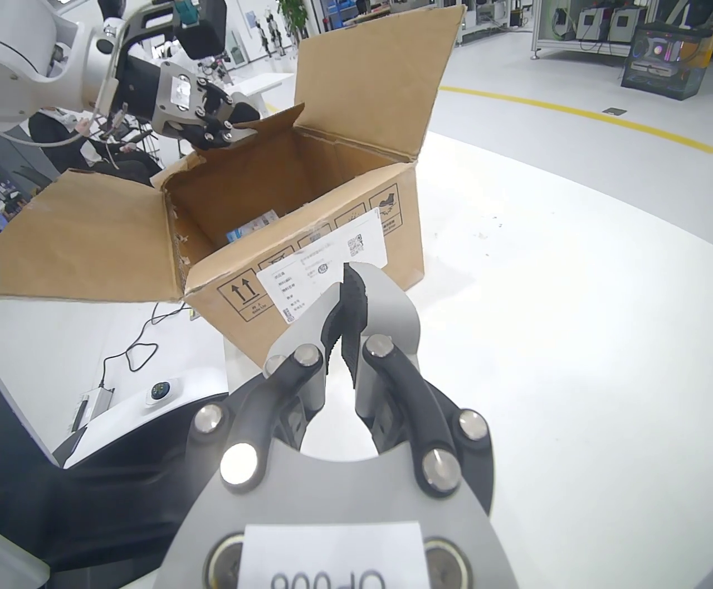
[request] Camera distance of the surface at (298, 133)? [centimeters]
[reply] about 39.2 cm
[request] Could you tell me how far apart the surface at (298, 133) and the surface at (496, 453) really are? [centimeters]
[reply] about 45.6 cm
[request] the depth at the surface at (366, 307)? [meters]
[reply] about 0.094 m
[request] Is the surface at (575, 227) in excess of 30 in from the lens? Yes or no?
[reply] no
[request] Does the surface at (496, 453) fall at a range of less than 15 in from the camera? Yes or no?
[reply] yes
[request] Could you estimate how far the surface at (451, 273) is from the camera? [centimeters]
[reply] about 35.7 cm
